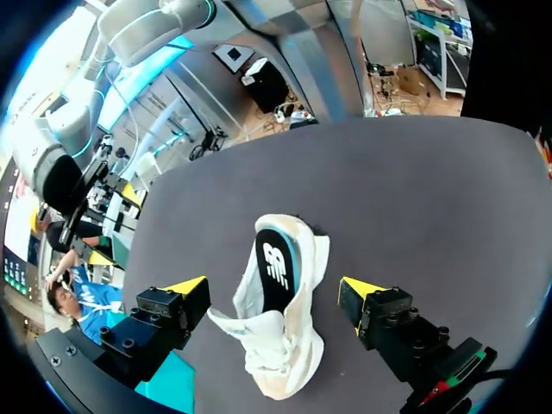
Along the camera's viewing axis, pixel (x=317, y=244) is 263 mm out.
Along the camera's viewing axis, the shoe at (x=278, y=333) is 148 mm out.
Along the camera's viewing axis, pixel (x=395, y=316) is 52 mm out.
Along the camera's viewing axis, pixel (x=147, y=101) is 2454 mm out.
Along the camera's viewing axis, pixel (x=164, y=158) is 3204 mm out.
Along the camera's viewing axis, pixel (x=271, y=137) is 469 mm out.
